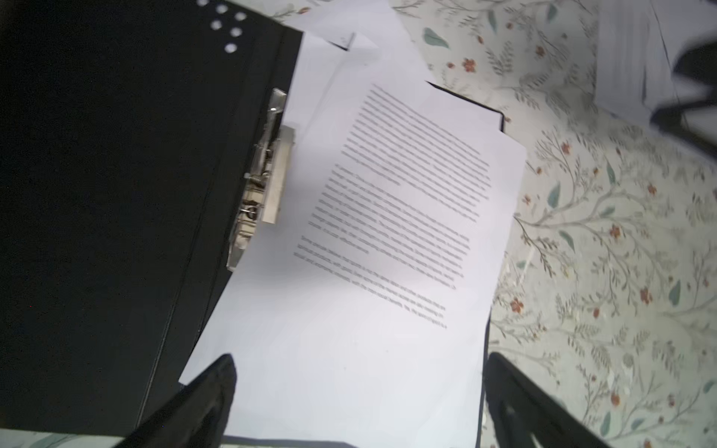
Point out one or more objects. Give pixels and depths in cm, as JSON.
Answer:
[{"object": "metal clip", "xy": [267, 174], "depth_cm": 19.6}]

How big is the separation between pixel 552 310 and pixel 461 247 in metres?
0.118

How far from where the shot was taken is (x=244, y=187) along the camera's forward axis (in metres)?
0.194

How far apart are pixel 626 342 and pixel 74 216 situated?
0.503 meters

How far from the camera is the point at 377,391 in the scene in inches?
7.84

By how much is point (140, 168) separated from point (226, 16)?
0.137 metres

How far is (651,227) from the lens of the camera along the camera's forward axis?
0.305 m

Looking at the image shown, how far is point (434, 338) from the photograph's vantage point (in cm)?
21.6

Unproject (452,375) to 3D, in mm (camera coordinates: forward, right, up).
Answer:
(216, 80, -121)

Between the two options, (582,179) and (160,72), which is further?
(582,179)

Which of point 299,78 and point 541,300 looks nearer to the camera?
point 299,78

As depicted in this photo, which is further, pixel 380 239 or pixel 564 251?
pixel 564 251

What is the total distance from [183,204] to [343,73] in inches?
6.60

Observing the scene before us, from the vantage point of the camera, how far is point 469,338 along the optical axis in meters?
0.224

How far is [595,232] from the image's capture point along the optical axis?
0.282 m

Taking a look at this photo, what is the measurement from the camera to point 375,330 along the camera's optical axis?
0.205m

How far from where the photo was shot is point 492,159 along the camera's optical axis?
25.8cm

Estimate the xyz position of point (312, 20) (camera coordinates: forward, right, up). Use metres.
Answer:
(0.232, -0.043, 0.176)
